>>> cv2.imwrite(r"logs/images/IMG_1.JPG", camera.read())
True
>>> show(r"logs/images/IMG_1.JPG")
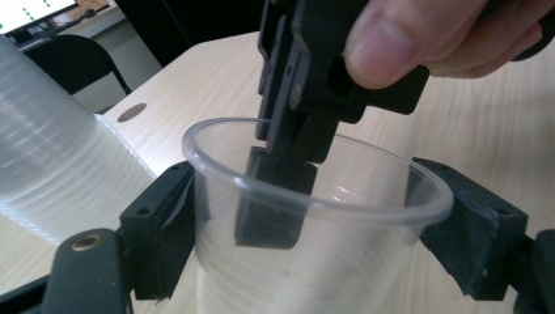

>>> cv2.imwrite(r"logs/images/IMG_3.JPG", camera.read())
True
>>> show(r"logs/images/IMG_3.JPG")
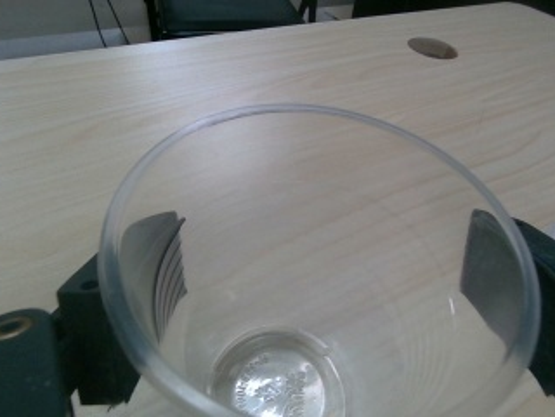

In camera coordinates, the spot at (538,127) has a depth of 28 cm.
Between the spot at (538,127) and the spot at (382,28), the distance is 19 cm.
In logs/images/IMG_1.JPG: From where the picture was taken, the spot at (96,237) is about 7 cm away.
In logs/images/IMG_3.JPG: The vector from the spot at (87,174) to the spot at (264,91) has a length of 14 cm.
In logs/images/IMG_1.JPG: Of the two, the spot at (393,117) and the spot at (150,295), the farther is the spot at (393,117).
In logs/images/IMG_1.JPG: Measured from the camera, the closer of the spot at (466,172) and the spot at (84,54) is the spot at (466,172).
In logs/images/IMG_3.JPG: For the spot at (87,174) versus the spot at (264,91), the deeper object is the spot at (264,91).
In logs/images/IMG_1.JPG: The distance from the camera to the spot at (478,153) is 18 cm.
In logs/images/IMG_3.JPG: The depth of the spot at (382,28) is 39 cm.
